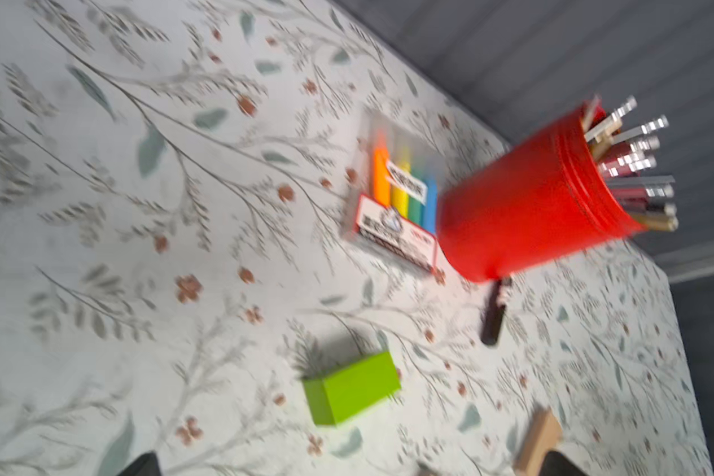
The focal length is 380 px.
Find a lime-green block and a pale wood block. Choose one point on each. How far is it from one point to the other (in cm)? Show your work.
Lime-green block: at (346, 392), depth ≈ 25.3 cm
Pale wood block: at (546, 432), depth ≈ 38.0 cm
Offset in the image plane ≈ 21.3 cm
Depth offset = 38.0 - 25.3 = 12.7 cm
Straight-line distance = √(offset in the image plane² + depth offset²) = √(21.3² + 12.7²) = 24.8 cm
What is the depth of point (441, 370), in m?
0.346
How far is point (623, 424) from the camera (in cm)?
49.2
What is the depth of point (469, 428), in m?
0.344
